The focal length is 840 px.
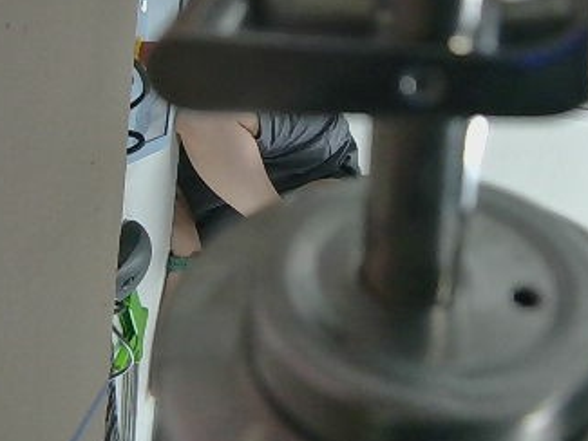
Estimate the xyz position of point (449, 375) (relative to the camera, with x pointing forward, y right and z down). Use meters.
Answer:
(0.119, 0.022, 0.021)

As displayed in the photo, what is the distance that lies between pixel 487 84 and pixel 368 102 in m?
0.02

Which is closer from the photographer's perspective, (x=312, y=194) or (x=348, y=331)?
(x=348, y=331)

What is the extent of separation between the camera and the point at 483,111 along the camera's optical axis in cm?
11.5

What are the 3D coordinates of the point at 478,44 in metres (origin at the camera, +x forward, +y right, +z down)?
(0.114, 0.025, -0.024)

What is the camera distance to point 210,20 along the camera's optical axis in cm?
12.8

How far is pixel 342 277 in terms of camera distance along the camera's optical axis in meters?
0.14

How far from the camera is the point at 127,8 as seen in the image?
0.55 metres

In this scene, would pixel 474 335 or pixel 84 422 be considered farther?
pixel 84 422

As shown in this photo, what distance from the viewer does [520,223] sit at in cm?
14.7

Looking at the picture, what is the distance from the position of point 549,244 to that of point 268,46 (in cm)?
6.0

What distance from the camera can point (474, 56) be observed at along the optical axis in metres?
0.11

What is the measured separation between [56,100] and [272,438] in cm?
37.0

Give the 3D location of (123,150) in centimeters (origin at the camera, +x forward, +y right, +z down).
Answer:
(61.5, -12.5, -5.1)

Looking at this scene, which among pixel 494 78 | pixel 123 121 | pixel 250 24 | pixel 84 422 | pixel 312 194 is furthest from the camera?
pixel 84 422

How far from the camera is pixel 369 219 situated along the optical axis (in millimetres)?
131

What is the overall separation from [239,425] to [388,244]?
34 millimetres

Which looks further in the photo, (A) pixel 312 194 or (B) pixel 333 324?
(A) pixel 312 194

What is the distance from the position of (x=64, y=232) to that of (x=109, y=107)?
9.6 centimetres

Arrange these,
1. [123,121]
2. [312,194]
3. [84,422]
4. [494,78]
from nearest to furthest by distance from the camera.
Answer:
[494,78] → [312,194] → [123,121] → [84,422]

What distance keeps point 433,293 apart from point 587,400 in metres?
0.03

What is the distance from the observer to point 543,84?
0.11 metres

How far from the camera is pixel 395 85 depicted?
115mm
